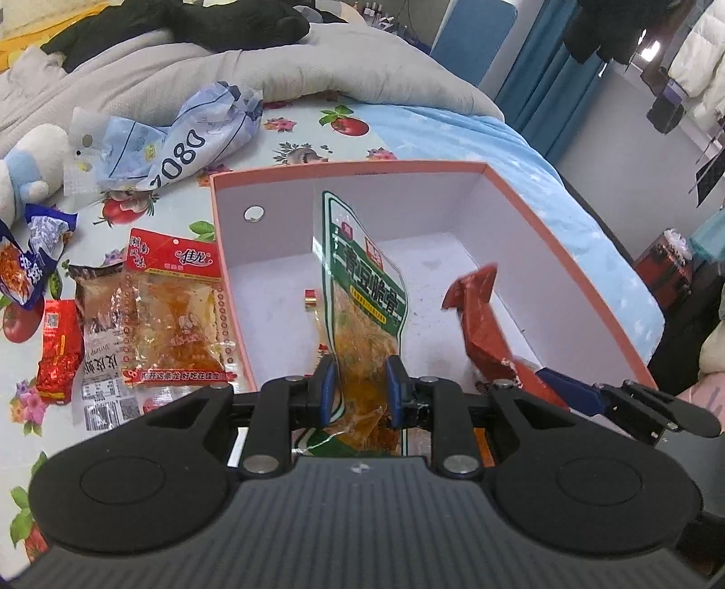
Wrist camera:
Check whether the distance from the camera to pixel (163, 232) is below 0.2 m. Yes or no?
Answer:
no
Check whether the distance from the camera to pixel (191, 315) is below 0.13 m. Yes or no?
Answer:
no
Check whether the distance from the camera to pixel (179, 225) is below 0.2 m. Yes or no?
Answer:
no
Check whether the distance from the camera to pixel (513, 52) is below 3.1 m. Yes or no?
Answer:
yes
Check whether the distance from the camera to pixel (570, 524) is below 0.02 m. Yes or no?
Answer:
no
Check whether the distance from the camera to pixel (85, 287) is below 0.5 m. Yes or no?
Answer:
yes
